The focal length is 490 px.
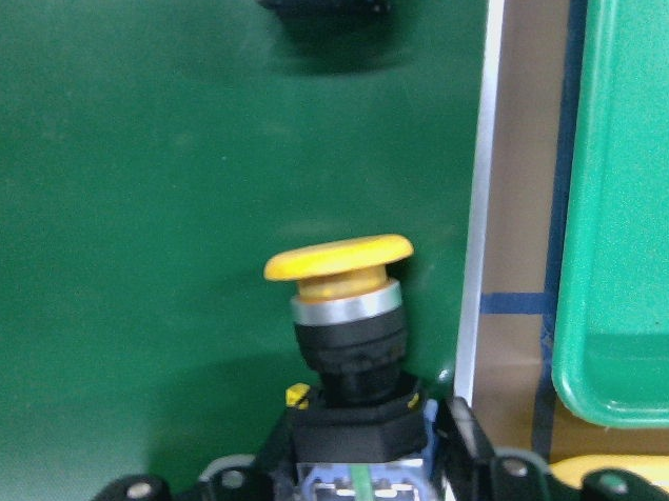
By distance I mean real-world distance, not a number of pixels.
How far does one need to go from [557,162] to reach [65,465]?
211 mm

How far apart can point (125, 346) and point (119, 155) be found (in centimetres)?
5.5

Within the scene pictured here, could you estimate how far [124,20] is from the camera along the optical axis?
0.132m

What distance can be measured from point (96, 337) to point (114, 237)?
0.100ft

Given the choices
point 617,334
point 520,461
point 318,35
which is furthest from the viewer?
point 617,334

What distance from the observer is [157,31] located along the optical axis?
133 mm

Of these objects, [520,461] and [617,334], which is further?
[617,334]

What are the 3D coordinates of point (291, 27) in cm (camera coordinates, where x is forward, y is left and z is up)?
(13.3, 1.2, 6.0)

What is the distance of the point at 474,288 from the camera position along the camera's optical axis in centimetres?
14.4

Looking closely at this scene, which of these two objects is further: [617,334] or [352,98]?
[617,334]

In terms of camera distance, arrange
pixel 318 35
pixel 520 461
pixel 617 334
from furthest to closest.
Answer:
pixel 617 334
pixel 318 35
pixel 520 461

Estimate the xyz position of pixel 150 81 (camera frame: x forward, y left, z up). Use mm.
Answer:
(130, 49, 45)

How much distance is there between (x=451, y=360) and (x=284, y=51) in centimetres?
10.0

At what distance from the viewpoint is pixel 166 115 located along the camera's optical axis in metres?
0.129

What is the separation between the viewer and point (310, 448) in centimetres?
12.3

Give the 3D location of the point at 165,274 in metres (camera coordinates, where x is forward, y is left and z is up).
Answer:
(0.139, 0.048, -0.007)

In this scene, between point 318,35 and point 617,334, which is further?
point 617,334

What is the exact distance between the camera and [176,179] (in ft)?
0.438

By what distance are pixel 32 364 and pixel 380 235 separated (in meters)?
0.111

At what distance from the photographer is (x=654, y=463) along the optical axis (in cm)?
19.6

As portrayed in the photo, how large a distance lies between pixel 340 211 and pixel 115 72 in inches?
2.81

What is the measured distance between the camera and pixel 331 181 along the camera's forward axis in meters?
0.134

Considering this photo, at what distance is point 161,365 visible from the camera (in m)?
0.145
